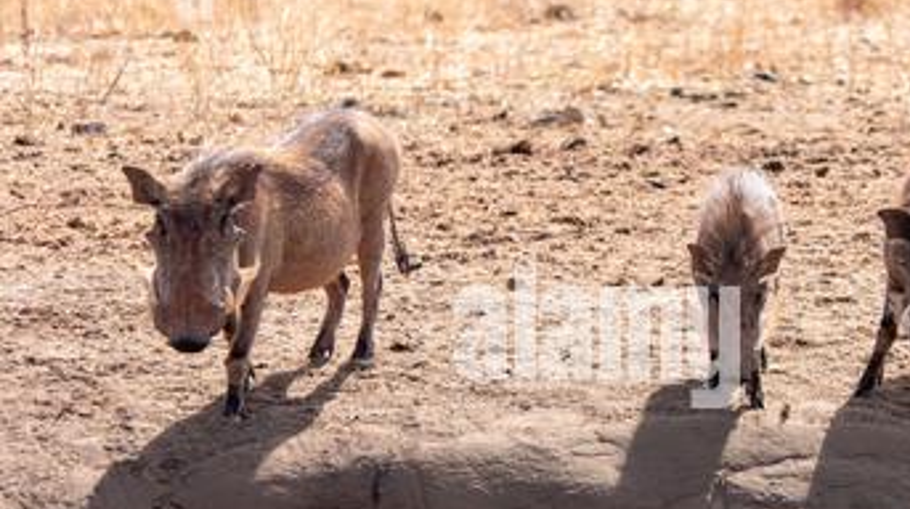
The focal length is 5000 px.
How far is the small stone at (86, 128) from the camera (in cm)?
2314.1
